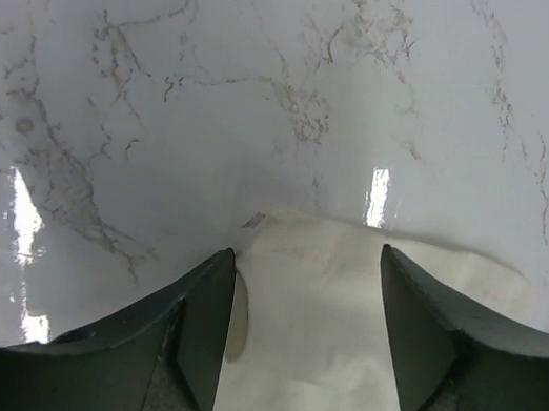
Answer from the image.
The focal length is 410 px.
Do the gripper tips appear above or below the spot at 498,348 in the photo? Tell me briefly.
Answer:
In the photo, the gripper tips are above the spot at 498,348.
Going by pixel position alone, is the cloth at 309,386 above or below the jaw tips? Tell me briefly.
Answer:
In the photo, the cloth at 309,386 is below the jaw tips.
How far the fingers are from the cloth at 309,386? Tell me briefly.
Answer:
From the end effector fingertips to the cloth at 309,386 it is 75 mm.
